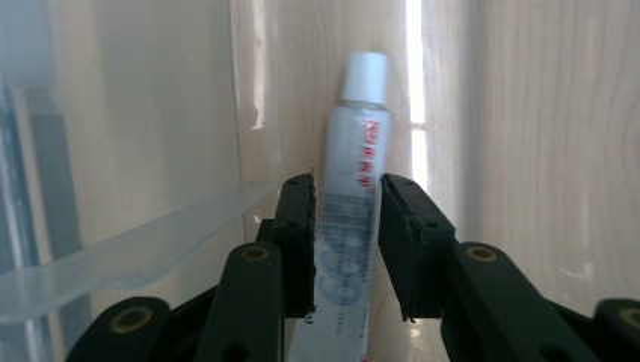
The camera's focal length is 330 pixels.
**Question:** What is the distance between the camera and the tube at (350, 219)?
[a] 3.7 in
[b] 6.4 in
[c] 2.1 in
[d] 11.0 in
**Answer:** a

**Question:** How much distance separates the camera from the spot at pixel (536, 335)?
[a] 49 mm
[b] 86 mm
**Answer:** a

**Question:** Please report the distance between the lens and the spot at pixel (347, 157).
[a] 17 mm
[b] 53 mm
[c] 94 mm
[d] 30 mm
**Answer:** c

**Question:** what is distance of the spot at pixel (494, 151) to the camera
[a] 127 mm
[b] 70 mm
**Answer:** a

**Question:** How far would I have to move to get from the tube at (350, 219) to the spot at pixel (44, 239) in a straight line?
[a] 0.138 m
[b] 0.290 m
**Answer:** a

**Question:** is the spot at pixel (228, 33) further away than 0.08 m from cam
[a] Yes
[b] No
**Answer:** a

